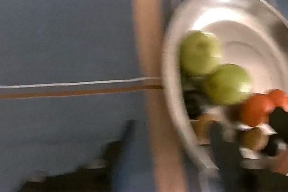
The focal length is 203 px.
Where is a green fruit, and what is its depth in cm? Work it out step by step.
Location: (200, 52)
Opposite edges: (199, 30), (199, 76)
Size in the image = 76 - 30 = 46 px
Real size: about 3.7 cm
Depth = focal length * real size / size in the image = 203 * 3.7 / 46 = 16.3 cm
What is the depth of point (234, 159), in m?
0.088
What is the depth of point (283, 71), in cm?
26.3
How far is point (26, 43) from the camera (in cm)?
13.5
